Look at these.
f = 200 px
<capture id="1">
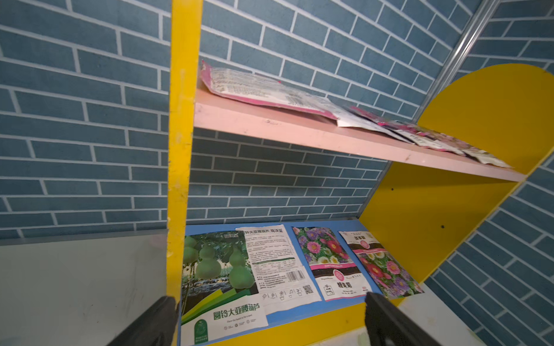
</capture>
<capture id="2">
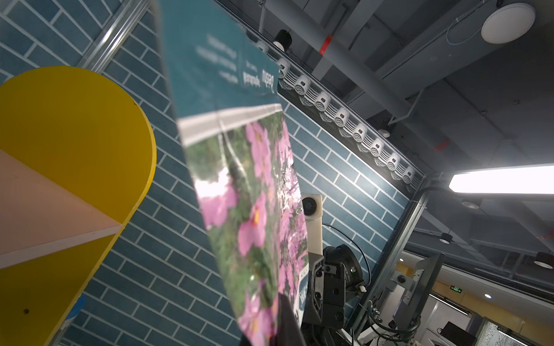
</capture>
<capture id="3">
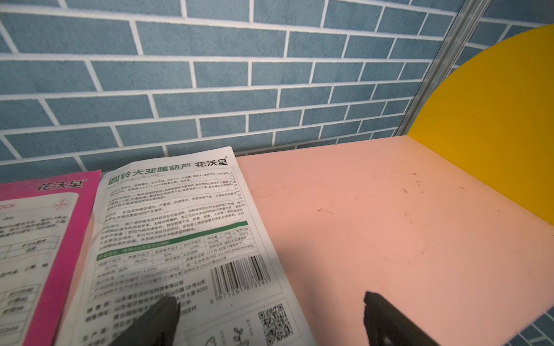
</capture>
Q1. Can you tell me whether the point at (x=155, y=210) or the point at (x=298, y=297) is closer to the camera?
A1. The point at (x=298, y=297).

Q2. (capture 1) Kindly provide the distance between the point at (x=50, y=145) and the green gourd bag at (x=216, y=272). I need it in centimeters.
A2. 40.4 centimeters.

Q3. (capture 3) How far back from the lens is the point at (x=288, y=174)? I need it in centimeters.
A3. 20.4 centimeters.

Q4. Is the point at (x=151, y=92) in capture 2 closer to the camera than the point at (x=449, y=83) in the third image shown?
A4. No.

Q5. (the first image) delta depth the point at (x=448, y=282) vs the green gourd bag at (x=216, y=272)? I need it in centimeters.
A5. 35.1 centimeters.

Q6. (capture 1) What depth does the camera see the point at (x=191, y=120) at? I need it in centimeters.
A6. 10.5 centimeters.

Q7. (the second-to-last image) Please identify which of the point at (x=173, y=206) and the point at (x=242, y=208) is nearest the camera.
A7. The point at (x=242, y=208).

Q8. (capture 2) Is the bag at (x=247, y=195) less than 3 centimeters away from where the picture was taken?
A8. No.

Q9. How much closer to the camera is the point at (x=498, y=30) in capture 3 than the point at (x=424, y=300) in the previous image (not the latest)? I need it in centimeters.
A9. 9.7 centimeters.

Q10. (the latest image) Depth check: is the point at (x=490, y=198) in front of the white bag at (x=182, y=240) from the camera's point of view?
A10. No.

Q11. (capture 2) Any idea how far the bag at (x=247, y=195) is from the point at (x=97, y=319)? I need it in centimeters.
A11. 73.3 centimeters.

